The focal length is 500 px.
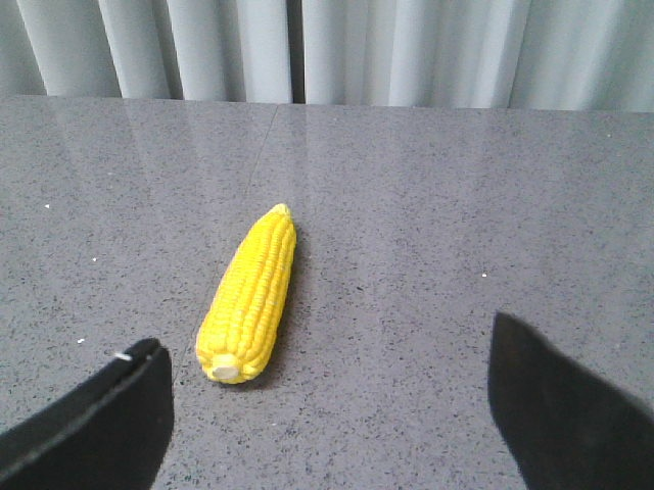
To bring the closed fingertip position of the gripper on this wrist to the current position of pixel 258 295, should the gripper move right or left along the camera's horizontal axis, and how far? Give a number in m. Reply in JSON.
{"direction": "left", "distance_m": 0.047}

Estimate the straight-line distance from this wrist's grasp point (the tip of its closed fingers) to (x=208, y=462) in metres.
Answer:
0.221

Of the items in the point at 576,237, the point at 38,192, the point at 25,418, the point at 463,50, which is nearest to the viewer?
the point at 25,418

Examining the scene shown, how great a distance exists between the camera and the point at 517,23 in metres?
0.624

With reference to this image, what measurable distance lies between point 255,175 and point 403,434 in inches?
13.01

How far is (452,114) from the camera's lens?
2.206ft

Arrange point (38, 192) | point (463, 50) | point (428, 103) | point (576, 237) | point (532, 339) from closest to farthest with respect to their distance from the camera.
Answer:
1. point (532, 339)
2. point (576, 237)
3. point (38, 192)
4. point (463, 50)
5. point (428, 103)

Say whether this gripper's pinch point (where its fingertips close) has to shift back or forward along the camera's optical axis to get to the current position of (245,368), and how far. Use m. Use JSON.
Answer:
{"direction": "forward", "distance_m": 0.202}

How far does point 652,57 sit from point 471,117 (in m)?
0.233

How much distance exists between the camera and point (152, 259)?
17.38 inches

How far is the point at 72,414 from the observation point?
8.1cm

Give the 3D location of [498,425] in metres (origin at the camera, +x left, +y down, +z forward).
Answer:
(-0.039, 0.043, 0.114)

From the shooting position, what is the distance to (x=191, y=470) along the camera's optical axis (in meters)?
0.295

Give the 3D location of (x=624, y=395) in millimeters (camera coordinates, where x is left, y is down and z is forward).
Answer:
(-49, 27, 83)

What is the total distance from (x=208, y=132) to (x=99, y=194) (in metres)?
0.166

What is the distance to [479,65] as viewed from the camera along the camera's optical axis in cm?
66.2

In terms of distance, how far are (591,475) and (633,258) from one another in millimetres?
428

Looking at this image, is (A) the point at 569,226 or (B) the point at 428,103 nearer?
(A) the point at 569,226

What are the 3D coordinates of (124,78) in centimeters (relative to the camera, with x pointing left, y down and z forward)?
(27.6, -21.5, 70.2)

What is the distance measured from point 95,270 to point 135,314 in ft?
0.230

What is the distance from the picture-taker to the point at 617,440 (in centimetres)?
7.1

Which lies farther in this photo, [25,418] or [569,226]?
[569,226]

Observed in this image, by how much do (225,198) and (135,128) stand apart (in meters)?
0.211

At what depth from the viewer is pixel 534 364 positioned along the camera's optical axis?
0.310ft

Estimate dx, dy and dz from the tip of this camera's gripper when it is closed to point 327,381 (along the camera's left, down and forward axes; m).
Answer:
(0.000, 0.069, 0.226)

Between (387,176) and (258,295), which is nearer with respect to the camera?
(258,295)

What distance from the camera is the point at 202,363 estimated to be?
0.325 m
